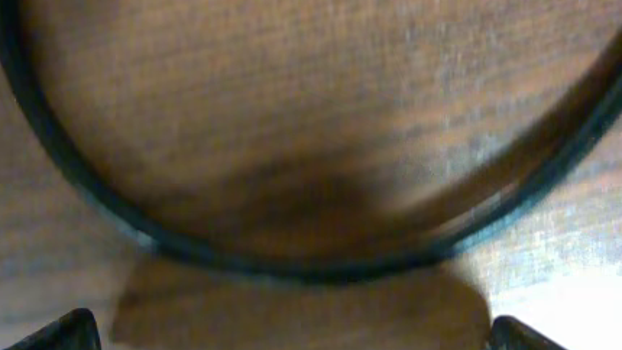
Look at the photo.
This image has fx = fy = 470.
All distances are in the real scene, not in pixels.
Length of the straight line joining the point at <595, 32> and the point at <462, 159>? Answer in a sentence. Between the point at <595, 32> and the point at <462, 159>, the distance is 39 millimetres.
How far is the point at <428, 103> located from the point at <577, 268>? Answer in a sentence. Between the point at <428, 103> and the point at <577, 268>, the distance is 47 millimetres.
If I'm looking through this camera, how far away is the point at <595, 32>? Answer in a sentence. The distance between the lens and the point at <595, 32> is 99 millimetres.
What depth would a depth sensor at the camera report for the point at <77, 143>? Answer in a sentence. The point at <77, 143> has a depth from the camera of 101 millimetres.
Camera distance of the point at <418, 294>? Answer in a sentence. The range from the camera to the point at <418, 294> is 101 millimetres.
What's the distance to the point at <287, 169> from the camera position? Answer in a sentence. Looking through the camera, the point at <287, 169> is about 101 millimetres away.
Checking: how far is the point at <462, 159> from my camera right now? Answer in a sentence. The point at <462, 159> appears at a camera distance of 100 millimetres.
